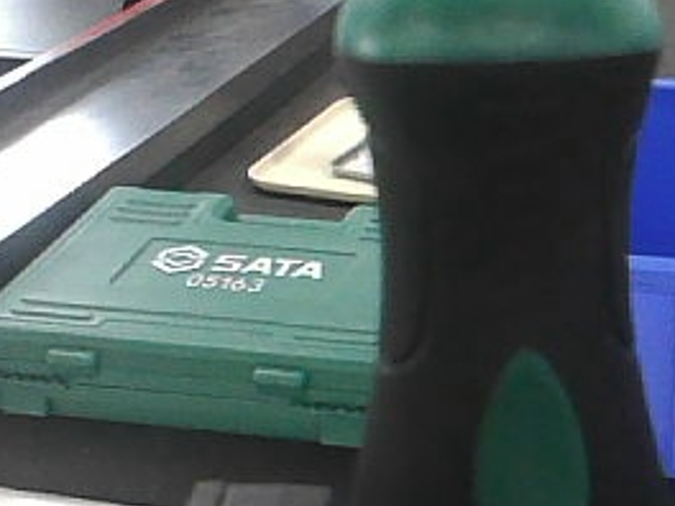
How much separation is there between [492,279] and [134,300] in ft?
2.971

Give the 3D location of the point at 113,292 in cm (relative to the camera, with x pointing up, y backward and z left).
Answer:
(-3.0, -99.8, 16.7)

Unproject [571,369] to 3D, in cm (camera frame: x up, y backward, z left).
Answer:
(-0.9, -9.3, -1.7)

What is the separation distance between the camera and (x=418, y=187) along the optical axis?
9.3 centimetres

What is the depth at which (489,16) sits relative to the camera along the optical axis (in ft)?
0.285

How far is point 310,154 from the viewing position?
1.382 m

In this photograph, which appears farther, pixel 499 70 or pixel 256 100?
pixel 256 100

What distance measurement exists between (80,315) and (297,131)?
1.658 ft

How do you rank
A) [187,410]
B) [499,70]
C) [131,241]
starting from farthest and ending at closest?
[131,241] > [187,410] > [499,70]

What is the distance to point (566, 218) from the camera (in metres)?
0.092

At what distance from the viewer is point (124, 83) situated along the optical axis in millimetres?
1620

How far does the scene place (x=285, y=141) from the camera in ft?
4.589

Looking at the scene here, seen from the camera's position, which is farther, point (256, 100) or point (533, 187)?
point (256, 100)

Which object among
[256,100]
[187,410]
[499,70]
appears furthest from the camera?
[256,100]

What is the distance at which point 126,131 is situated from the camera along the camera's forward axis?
1.446 m

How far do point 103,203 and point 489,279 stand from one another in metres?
1.073

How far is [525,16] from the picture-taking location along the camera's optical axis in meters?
0.087

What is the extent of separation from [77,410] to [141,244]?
158 millimetres

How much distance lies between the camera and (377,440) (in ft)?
0.329

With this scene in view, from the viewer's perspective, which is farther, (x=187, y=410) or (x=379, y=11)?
(x=187, y=410)

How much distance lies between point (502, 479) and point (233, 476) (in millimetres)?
827

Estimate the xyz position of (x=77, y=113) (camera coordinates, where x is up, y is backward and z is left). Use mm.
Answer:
(161, -1523, 295)
